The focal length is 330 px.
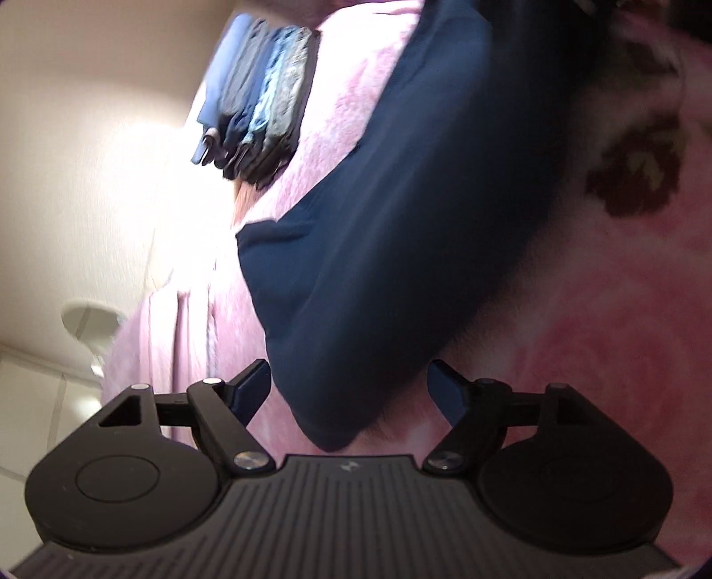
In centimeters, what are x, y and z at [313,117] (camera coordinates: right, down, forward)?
(-6.2, -27.9, 48.9)

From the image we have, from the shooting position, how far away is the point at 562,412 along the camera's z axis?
0.074 m

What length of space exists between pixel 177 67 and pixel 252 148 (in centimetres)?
72.4

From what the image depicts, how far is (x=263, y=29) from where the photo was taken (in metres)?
0.540

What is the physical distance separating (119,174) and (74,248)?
17.63 inches

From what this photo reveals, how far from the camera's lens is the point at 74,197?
38.43 inches

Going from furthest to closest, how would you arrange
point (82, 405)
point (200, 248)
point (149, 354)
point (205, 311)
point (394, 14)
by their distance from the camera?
point (82, 405)
point (200, 248)
point (205, 311)
point (149, 354)
point (394, 14)

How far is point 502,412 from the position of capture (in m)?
0.081

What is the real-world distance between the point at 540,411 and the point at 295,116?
1.930 ft

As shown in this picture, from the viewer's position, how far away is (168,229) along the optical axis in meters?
1.046

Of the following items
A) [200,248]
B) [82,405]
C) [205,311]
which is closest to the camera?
[205,311]

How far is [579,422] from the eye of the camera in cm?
6.7

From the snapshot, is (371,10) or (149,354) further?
(149,354)

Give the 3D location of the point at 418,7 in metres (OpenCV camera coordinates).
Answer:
(0.074, -0.307, 0.261)

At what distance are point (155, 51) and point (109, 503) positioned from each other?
4.278 ft

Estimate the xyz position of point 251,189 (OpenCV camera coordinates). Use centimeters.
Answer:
(-26.1, -25.7, 81.6)

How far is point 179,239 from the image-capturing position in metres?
1.059

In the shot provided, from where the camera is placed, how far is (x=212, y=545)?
1.41 inches

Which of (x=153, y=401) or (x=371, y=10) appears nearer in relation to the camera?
(x=153, y=401)

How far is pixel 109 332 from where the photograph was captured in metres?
1.448

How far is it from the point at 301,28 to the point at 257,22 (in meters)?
0.102

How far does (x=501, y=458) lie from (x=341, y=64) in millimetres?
537

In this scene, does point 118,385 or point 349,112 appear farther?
point 118,385
